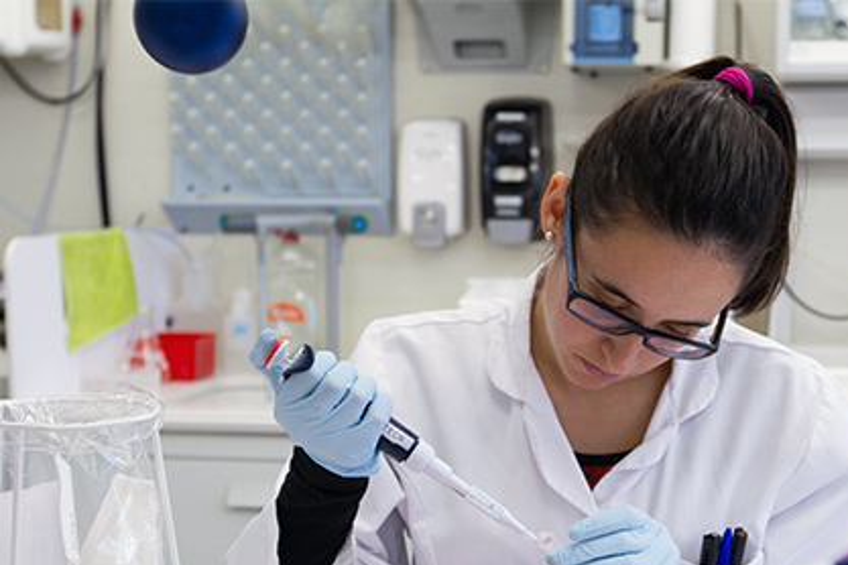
<question>What depth does the camera see the blue latex glove seen at (328, 409) at?</question>
<answer>Approximately 1.24 meters.</answer>
<question>Depth to the surface at (611, 23), please.</question>
<answer>Approximately 2.32 meters.</answer>
<question>The pipette seen at (411, 450) — depth?</question>
<answer>Approximately 1.27 meters.</answer>
<question>Can you tell how far the wall-mounted dispenser seen at (513, 167) is from the camera?</question>
<answer>Approximately 2.50 meters.</answer>
<question>how far is it the blue latex glove seen at (328, 409) to the pipette seen at (411, 450)</question>
<answer>Approximately 0.07 meters.</answer>
